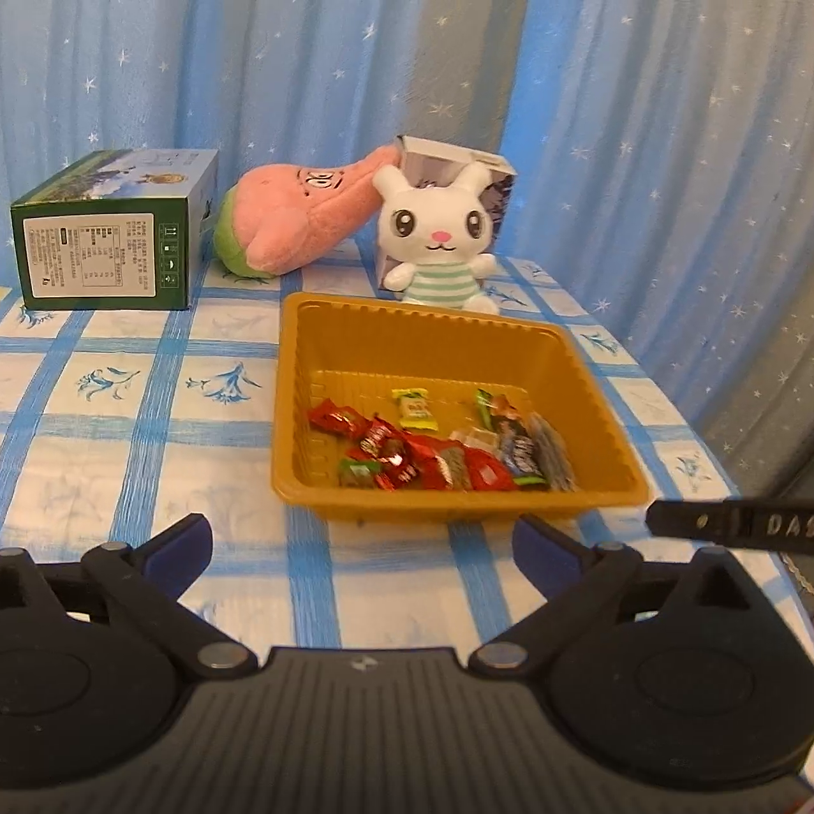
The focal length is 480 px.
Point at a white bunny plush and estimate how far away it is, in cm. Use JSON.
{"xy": [437, 231], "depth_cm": 46.5}
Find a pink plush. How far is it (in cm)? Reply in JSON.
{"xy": [288, 214], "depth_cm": 49.8}
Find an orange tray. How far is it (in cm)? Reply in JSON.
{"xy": [349, 352], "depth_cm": 43.2}
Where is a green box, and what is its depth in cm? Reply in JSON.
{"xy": [115, 231], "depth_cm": 41.2}
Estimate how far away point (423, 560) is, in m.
0.315
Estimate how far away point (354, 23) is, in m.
0.581
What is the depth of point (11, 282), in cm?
89.5
